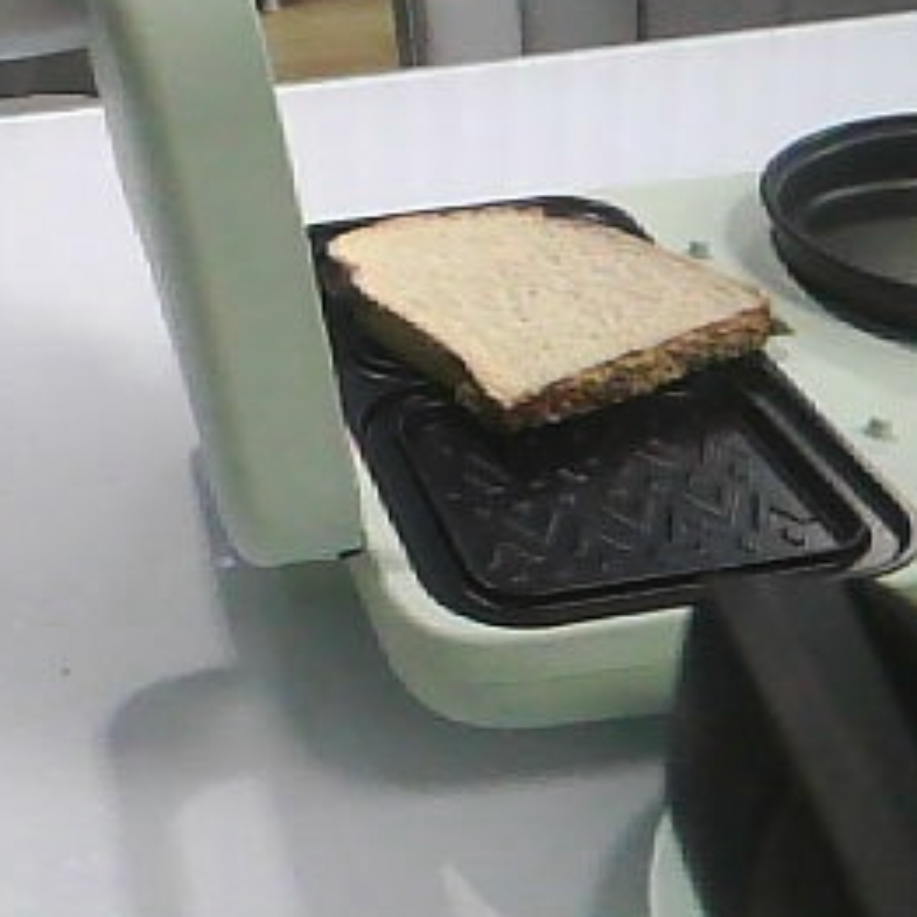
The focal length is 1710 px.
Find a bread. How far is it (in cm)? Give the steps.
Position in the image: (537, 313)
Opposite edges: (362, 316), (768, 316)
Size in pixels = 768 - 362 = 406 px
True size: about 12.7 cm
Distance = focal length * true size / size in pixels = 1710 * 12.7 / 406 = 53.5 cm
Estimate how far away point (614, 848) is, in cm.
43.9
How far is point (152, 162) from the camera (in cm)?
35.6
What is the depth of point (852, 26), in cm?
99.3
